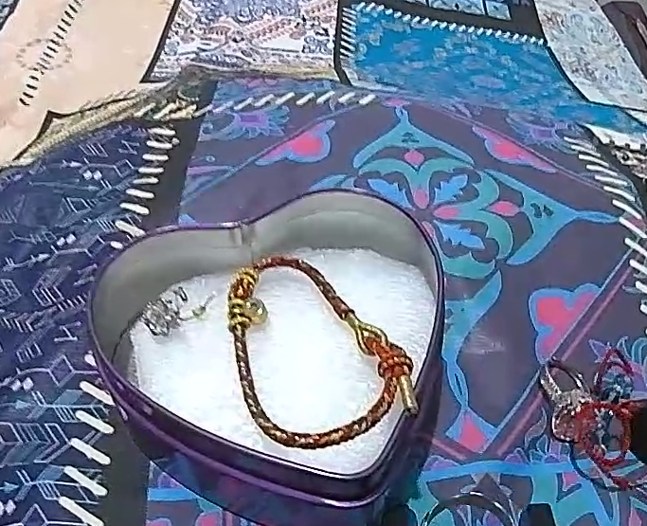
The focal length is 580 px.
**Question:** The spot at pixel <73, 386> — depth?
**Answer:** About 170 millimetres

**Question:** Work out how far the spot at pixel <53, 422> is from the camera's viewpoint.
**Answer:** About 161 millimetres

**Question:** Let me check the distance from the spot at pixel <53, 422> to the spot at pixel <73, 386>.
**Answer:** About 13 millimetres

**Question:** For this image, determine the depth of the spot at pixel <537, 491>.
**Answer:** About 147 millimetres

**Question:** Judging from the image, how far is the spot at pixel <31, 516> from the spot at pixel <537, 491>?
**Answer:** About 145 millimetres

